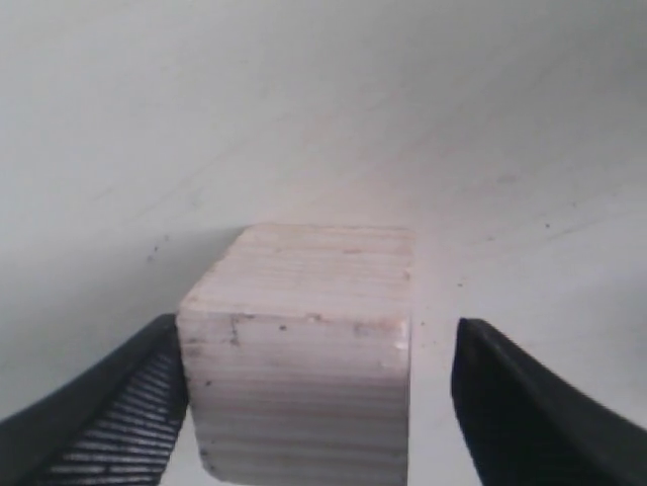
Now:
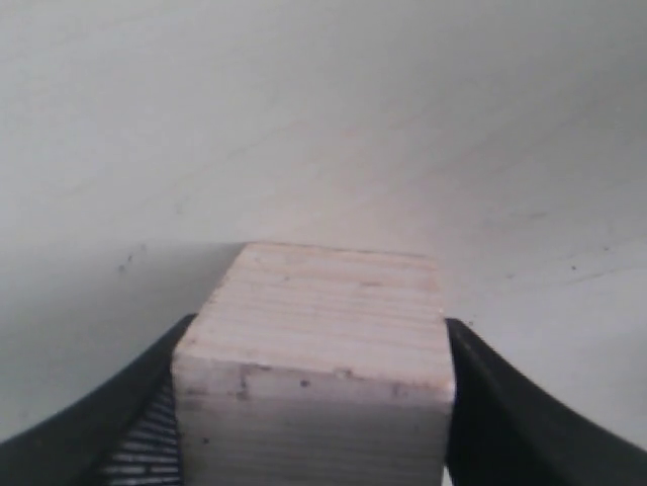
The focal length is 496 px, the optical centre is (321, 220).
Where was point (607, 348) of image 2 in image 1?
[589, 300]
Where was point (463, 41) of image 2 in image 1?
[417, 28]
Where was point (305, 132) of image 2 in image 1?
[291, 123]
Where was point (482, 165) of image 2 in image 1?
[449, 138]
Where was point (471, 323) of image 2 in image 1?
[459, 285]
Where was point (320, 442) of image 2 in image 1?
[304, 379]
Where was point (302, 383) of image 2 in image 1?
[281, 328]
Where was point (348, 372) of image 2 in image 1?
[317, 316]
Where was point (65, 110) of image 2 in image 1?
[91, 124]
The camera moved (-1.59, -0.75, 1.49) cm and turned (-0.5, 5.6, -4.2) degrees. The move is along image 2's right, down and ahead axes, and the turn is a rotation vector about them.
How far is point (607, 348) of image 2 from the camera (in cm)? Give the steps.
In image 1: (589, 300)
Lens distortion: small
Without the rotation = (589, 300) rotated by (0.5, -5.6, 4.2) degrees = (523, 309)
Parallax in x = 523 - 607 = -84 px
Pixels from centre = 523 - 321 = 202 px
Depth = (focal length × move right - pixels from centre × move ahead) / parallax = (496 × (-1.59) - 202 × 1.49) / (-84) = (-788.64 - 300.98) / (-84) = -1089.62 / (-84) = 13.0 cm
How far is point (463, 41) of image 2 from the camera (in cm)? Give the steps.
In image 1: (417, 28)
Lens distortion: small
Without the rotation = (417, 28) rotated by (0.5, -5.6, 4.2) degrees = (381, 32)
Parallax in x = 381 - 463 = -82 px
Pixels from centre = 381 - 321 = 60 px
Depth = (focal length × move right - pixels from centre × move ahead) / parallax = (496 × (-1.59) - 60 × 1.49) / (-82) = (-788.64 - 89.4) / (-82) = -878.04 / (-82) = 10.7 cm
